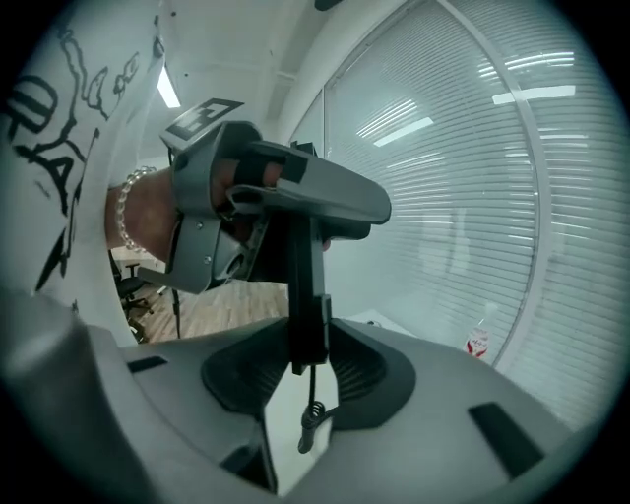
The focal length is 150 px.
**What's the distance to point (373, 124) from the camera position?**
About 58cm from the camera.

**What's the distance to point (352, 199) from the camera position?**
About 10cm from the camera.

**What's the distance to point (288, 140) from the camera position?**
About 181cm from the camera.

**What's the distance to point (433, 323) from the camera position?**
About 41cm from the camera.

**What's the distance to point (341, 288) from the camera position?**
About 91cm from the camera.

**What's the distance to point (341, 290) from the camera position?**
About 91cm from the camera.

